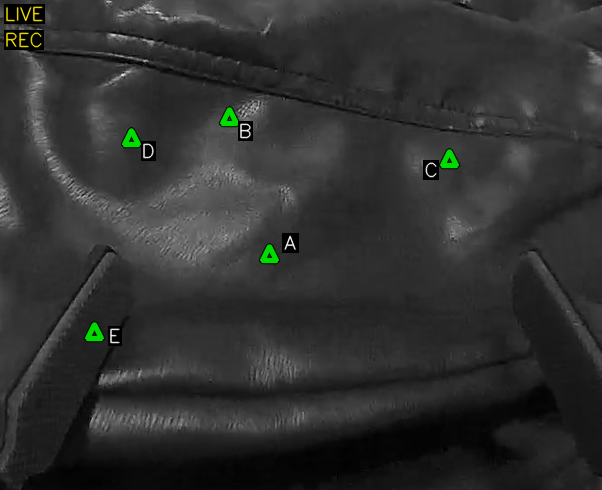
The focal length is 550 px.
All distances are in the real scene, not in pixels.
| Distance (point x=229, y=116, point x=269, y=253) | 4 centimetres |
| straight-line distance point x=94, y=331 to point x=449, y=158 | 12 centimetres |
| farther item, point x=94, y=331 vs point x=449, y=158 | Point x=449, y=158 |
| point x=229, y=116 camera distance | 15 centimetres |
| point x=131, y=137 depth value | 14 centimetres |
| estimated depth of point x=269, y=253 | 14 centimetres |
